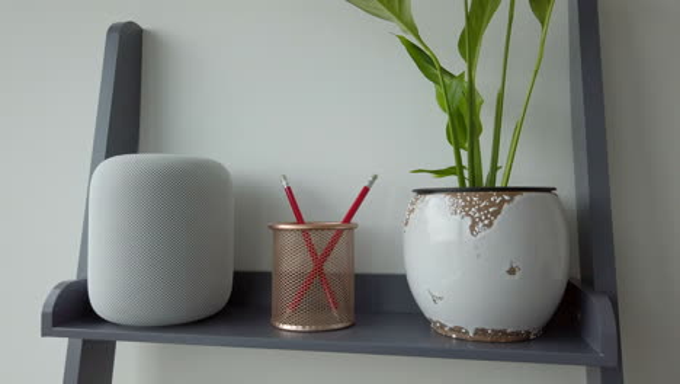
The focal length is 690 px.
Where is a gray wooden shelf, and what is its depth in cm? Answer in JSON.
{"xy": [365, 338], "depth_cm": 66.1}
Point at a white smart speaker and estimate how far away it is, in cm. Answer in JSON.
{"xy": [160, 239], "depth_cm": 69.6}
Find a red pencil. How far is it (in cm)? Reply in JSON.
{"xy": [330, 248], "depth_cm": 70.7}
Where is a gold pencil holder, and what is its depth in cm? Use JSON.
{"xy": [313, 277], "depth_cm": 70.3}
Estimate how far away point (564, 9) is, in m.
0.764
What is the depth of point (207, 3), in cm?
85.9
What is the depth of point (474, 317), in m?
0.626
